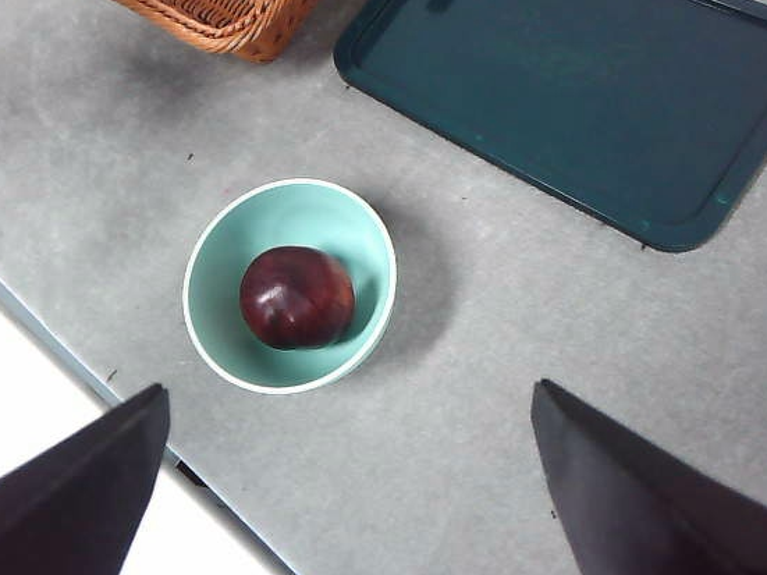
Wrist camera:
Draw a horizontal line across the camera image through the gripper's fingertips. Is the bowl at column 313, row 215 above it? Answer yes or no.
Yes.
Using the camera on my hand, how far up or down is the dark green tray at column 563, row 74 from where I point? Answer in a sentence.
Nudge it 3.3 cm up.
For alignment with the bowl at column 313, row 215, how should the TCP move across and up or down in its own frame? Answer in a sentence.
Move the gripper 2.3 cm to the left and 4.4 cm down.
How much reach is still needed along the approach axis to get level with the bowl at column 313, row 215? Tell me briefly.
Roughly 25.5 cm ahead of the tips.
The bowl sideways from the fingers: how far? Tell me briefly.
About 2.3 cm to the left, I think.
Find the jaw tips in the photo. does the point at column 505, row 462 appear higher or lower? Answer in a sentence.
In the photo, the point at column 505, row 462 appears lower than the jaw tips.
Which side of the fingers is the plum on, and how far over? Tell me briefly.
Approximately 2.9 cm to the left.
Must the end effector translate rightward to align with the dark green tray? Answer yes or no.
yes
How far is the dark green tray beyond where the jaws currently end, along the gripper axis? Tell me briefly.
About 30.0 cm, forward only.
